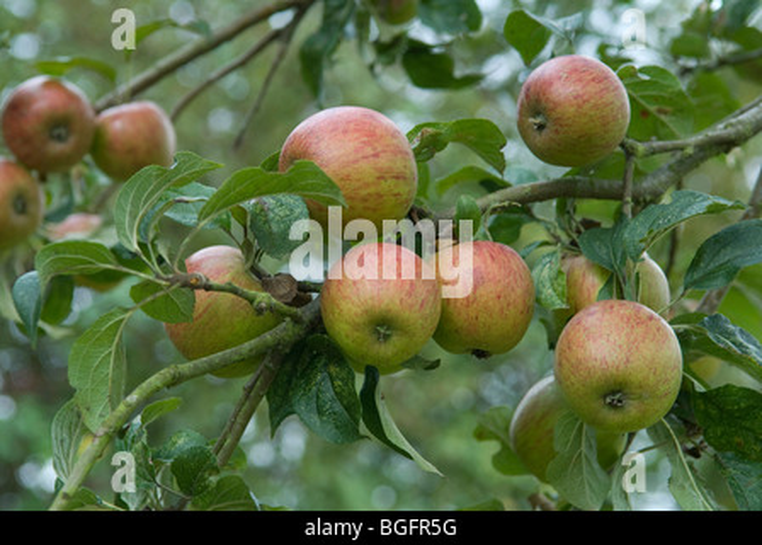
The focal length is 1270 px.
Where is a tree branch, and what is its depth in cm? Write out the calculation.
Location: (172, 380)
Edges: (53, 499), (318, 298)
Size in pixels = sqrt((318 - 53)**2 + (499 - 298)**2) = 333 px
Real size ~ 16.2 cm
Distance = focal length * real size / size in pixels = 1270 * 16.2 / 333 = 61.8 cm
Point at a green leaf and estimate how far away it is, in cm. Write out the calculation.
Location: (272, 184)
Edges: (204, 205), (332, 181)
Size in pixels = sqrt((332 - 204)**2 + (205 - 181)**2) = 130 px
Real size ~ 6.5 cm
Distance = focal length * real size / size in pixels = 1270 * 6.5 / 130 = 63.5 cm
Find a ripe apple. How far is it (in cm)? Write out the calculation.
Location: (358, 162)
Edges: (303, 121), (412, 203)
Size in pixels = sqrt((412 - 303)**2 + (203 - 121)**2) = 136 px
Real size ~ 7.3 cm
Distance = focal length * real size / size in pixels = 1270 * 7.3 / 136 = 68.2 cm
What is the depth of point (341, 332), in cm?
66.6
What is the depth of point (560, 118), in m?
0.727
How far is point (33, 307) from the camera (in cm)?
75.0
